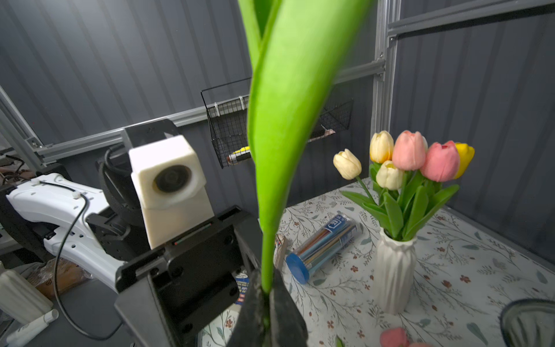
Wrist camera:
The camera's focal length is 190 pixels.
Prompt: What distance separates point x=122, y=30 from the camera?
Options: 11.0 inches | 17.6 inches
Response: 17.6 inches

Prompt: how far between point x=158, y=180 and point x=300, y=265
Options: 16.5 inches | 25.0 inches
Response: 16.5 inches

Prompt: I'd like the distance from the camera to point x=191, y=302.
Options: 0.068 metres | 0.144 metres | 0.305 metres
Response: 0.144 metres

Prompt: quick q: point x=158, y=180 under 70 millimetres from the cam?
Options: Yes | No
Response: No

